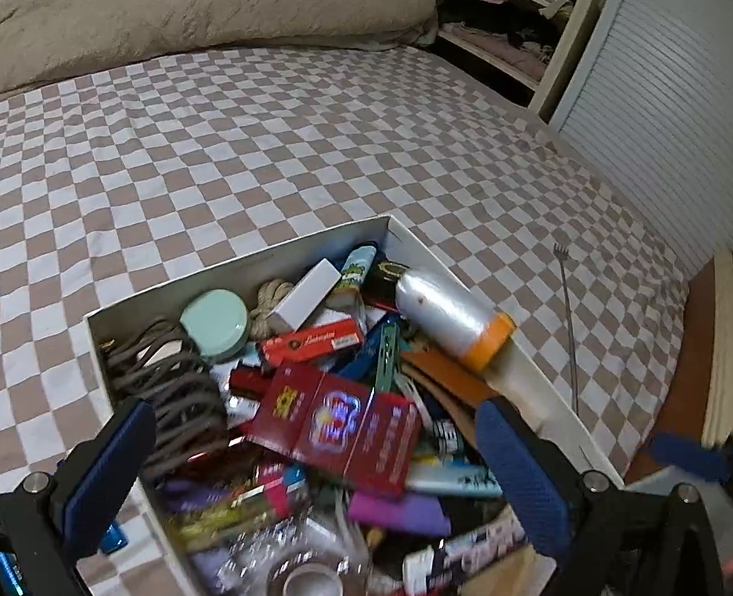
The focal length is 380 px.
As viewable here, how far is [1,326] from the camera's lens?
246mm

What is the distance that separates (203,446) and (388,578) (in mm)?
131

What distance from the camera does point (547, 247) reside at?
0.576 metres

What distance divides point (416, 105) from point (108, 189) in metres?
0.660

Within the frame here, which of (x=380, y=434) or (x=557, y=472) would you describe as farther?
(x=380, y=434)

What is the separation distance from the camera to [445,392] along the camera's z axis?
24.8 cm

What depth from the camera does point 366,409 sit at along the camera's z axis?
0.207 m

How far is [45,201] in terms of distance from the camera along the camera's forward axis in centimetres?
35.0

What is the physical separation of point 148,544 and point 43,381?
0.170 metres

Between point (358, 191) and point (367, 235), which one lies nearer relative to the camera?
point (367, 235)

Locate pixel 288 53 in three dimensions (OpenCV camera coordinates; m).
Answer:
(-0.177, -0.619, 0.811)

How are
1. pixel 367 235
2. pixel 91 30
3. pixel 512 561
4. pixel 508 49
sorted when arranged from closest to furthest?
pixel 512 561, pixel 367 235, pixel 91 30, pixel 508 49

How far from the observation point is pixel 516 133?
2.778 ft

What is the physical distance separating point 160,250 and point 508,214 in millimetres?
523

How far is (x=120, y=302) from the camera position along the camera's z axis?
0.667ft

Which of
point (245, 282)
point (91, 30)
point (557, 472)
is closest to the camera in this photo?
point (557, 472)

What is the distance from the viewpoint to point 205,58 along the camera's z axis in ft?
2.287

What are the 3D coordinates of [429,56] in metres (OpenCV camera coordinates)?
(0.230, -0.768, 1.047)

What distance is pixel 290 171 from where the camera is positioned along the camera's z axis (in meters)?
0.511

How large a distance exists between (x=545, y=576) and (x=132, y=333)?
330mm

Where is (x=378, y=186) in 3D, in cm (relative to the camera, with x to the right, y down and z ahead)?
(1.9, -16.3, 54.5)

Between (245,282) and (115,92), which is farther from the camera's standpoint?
(115,92)

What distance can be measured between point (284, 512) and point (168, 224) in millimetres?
348
